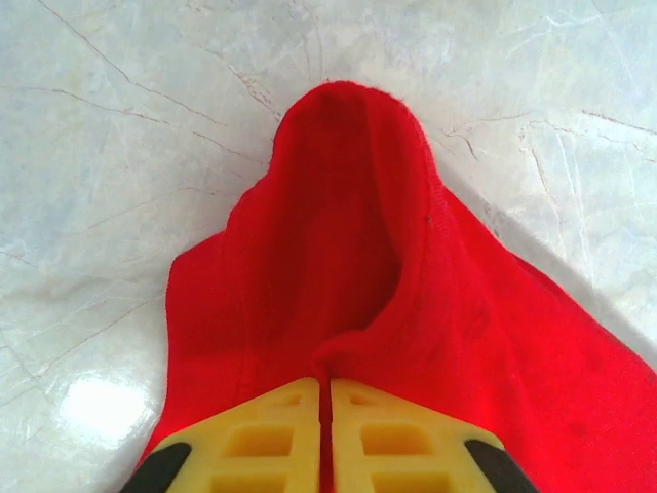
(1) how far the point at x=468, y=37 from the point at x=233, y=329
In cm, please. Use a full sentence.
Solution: The direct distance between the point at x=468, y=37 and the point at x=233, y=329 works out to 10.4 centimeters.
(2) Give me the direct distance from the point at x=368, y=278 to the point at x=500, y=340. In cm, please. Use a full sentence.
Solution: The distance separating the point at x=368, y=278 and the point at x=500, y=340 is roughly 4.9 centimeters.
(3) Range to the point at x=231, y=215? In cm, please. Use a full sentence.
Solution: Relative to the camera, the point at x=231, y=215 sits at a depth of 10.5 centimeters.
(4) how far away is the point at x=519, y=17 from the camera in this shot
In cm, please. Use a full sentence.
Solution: Seen from the camera, the point at x=519, y=17 lies at a depth of 11.6 centimeters.
